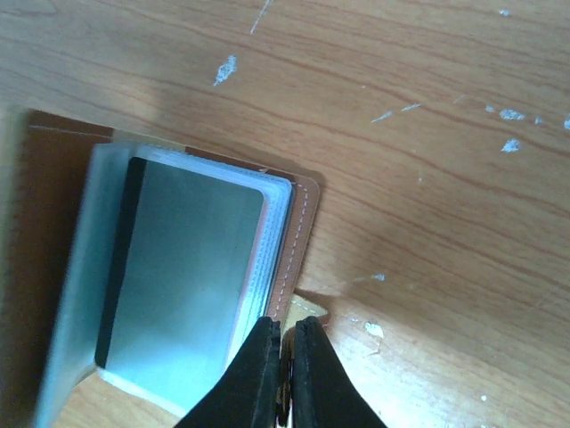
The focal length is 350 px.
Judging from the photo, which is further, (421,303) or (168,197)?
(168,197)

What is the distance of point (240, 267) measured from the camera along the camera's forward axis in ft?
0.417

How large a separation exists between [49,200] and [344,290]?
9.8 cm

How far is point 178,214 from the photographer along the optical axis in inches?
5.19

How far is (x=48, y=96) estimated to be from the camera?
0.555 feet

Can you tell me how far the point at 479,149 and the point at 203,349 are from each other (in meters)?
0.120

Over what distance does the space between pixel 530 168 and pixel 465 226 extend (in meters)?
0.024

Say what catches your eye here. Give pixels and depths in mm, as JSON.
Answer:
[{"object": "card holder", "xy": [302, 224], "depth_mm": 124}, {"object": "greyish credit card", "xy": [191, 268], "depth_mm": 133}]

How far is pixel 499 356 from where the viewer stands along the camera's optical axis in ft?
0.344

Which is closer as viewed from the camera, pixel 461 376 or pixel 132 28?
pixel 461 376

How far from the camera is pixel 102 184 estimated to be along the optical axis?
0.124 m

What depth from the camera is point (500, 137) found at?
4.01 inches

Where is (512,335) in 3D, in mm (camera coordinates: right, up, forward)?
(68, -37, 103)

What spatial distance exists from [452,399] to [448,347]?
0.056 feet

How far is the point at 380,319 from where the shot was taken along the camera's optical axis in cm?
11.7

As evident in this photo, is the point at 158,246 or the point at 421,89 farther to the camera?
the point at 158,246

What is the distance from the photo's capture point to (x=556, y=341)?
9.9cm

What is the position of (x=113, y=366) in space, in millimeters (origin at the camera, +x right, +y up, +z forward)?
(-74, -66, 149)
